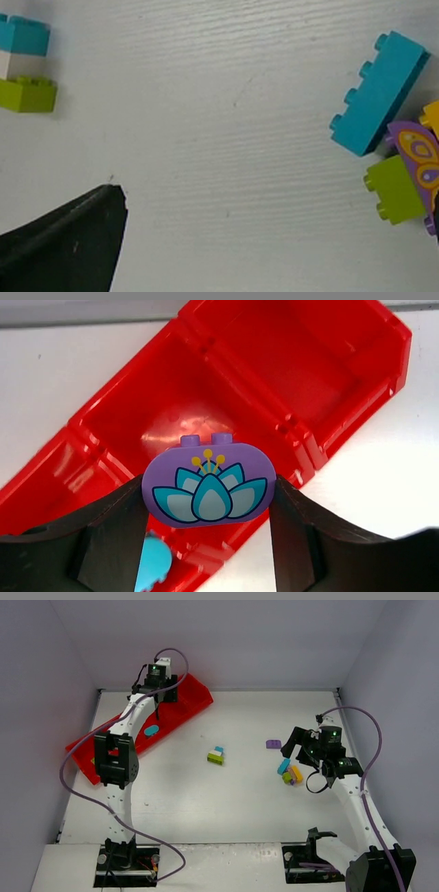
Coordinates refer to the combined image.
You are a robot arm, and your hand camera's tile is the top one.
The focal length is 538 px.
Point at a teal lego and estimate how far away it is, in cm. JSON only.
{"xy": [379, 91], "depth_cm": 26.7}
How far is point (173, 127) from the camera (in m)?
0.347
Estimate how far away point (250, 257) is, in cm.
32.9
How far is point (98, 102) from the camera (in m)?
0.369
